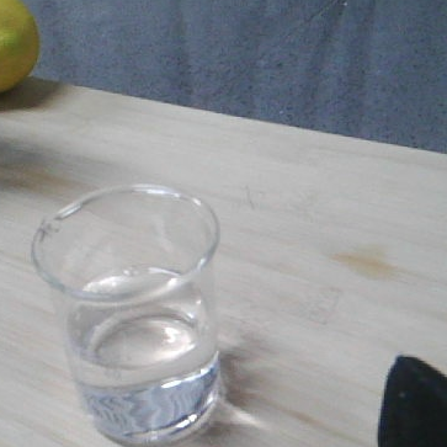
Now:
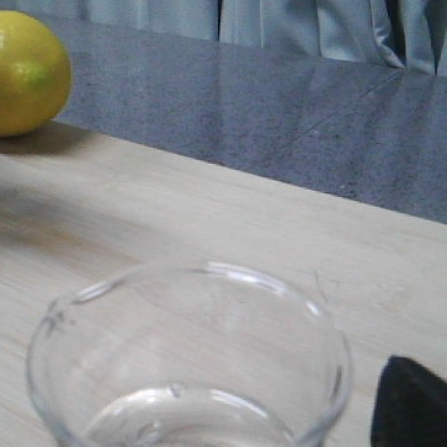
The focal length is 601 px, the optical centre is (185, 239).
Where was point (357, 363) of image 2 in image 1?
[269, 250]
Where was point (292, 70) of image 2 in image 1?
[244, 1]
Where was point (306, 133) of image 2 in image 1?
[253, 64]
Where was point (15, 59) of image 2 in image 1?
out of view
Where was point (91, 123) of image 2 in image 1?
[62, 73]
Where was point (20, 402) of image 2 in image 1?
[31, 298]
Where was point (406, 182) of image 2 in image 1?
[336, 102]
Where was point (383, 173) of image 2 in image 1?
[317, 95]
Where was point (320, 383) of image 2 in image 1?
[244, 266]
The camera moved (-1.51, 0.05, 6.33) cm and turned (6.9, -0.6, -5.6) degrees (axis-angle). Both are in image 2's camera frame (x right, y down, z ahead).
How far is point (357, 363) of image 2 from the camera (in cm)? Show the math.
In image 1: (269, 250)
Lens distortion: small
Without the rotation = (269, 250) rotated by (-6.9, 0.6, 5.6) degrees = (271, 331)
Shift in x = 271 - 357 = -86 px
Pixels from centre = 271 - 185 = 86 px
Depth = (focal length * move right - pixels from centre * move ahead) / shift = (601 * (-1.51) - 86 * 6.33) / (-86) = (-907.51 - 544.38) / (-86) = -1451.89 / (-86) = 16.9 cm
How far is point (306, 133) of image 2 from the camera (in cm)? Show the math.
In image 1: (253, 64)
Lens distortion: small
Without the rotation = (253, 64) rotated by (-6.9, 0.6, 5.6) degrees = (270, 147)
Shift in x = 270 - 306 = -36 px
Pixels from centre = 270 - 185 = 85 px
Depth = (focal length * move right - pixels from centre * move ahead) / shift = (601 * (-1.51) - 85 * 6.33) / (-36) = (-907.51 - 538.05) / (-36) = -1445.56 / (-36) = 40.2 cm
